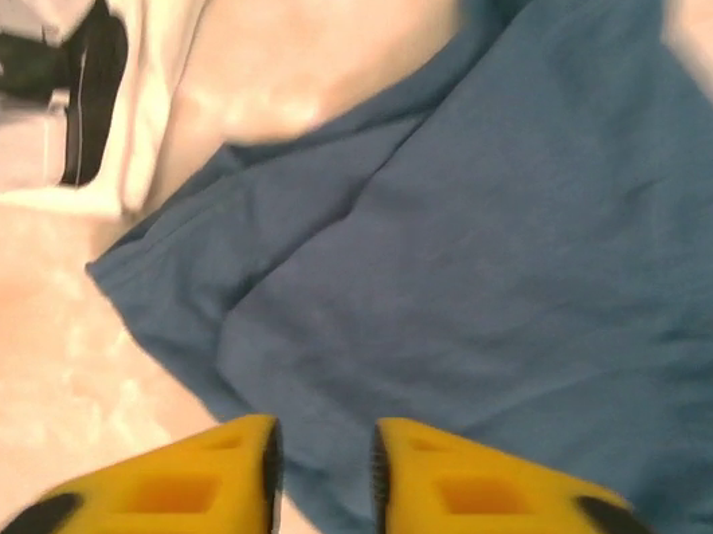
**Give me the range from the camera to the point at column 662, row 397.**
23.0 centimeters

**Guess how far the white shirt seen at column 164, row 58 is from the lens.**
20.8 centimeters

**Distance of the white shirt seen at column 164, row 58 relative to the point at column 496, row 164?**
14.6 centimeters

**For this image, determine the depth of the point at column 446, row 19.**
23.1 centimeters

**How far is the point at column 654, row 503 from the point at column 113, row 439?**
22.4 centimeters

**Tell me the distance between the point at column 662, row 397 and the point at column 446, row 19.**
18.6 centimeters

**Please tell me the depth of the point at column 496, row 164 as seen from the camera.**
23.0 centimeters

**Tell me the distance between the camera and the point at column 4, row 354.**
21.4 centimeters

